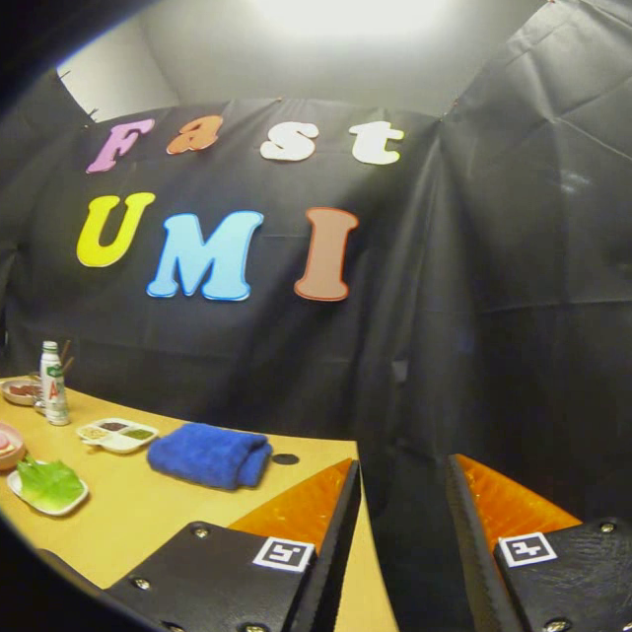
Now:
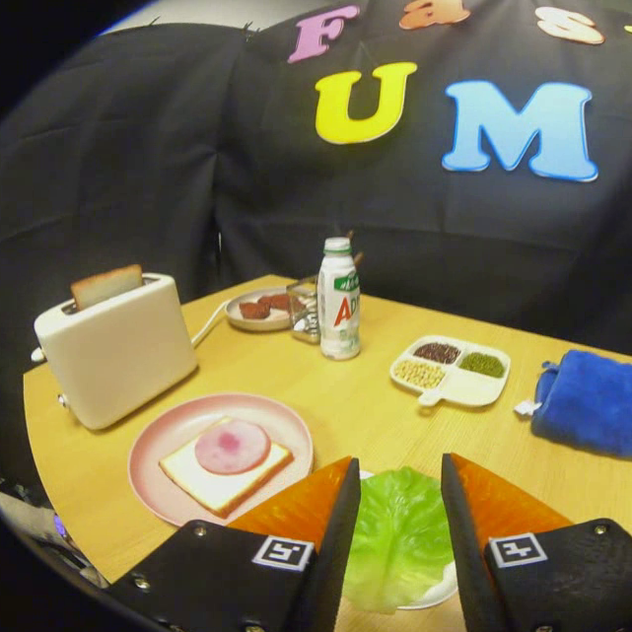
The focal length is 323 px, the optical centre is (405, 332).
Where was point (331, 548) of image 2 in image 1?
on the gripper
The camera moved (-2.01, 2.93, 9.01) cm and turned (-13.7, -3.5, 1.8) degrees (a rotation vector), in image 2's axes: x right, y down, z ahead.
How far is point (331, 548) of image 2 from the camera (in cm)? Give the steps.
Same point in image 1: it moves with the camera, so can't triangulate
Depth ≈ 6.9 cm
